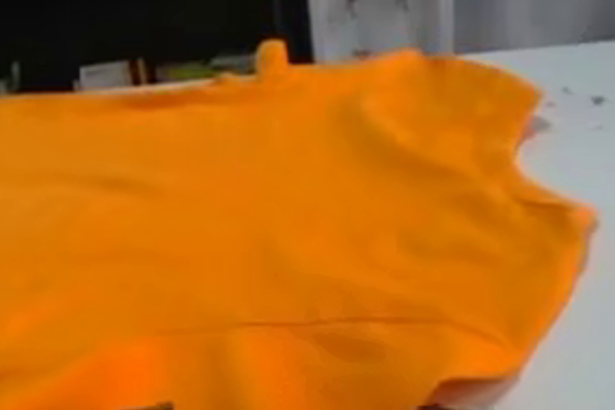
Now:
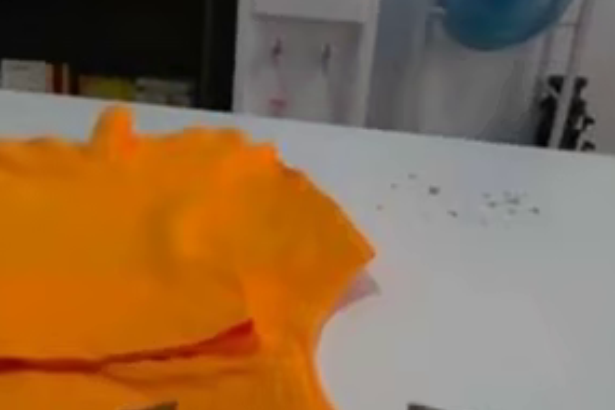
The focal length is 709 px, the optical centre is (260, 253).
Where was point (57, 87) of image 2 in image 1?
[136, 81]
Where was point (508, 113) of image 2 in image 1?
[606, 13]
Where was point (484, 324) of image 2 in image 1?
out of view
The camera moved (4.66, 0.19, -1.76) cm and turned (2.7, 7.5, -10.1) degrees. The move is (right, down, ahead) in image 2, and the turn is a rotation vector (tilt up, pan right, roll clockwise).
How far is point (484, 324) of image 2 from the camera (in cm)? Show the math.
Match in image 1: out of view, so can't triangulate
Estimated depth ~ 33.9 cm
